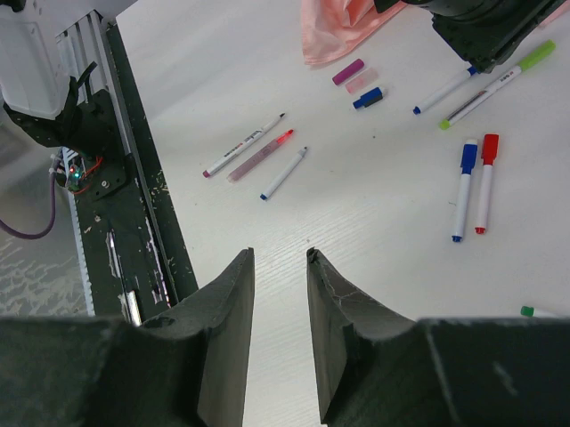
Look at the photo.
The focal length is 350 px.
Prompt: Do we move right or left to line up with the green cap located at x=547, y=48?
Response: right

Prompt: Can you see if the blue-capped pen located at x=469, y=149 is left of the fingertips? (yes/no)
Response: no

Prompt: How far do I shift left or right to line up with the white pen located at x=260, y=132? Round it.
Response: 3 cm left

